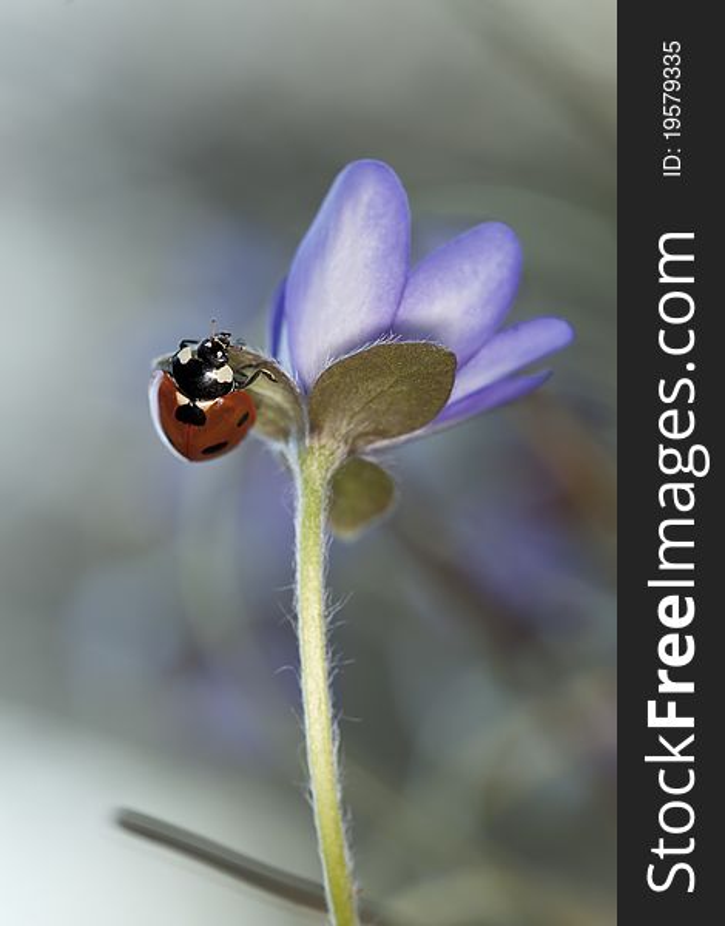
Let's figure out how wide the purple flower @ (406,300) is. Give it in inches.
0.6 inches
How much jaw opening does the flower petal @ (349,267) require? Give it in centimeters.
0.6 centimeters
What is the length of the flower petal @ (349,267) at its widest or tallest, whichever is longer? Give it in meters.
0.012 meters
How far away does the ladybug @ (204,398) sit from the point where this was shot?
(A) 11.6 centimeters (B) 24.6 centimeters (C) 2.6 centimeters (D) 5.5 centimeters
(A) 11.6 centimeters
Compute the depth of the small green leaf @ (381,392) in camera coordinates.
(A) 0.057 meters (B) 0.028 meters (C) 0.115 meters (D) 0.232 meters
(C) 0.115 meters
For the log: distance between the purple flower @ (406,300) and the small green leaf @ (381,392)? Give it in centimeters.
0.5 centimeters
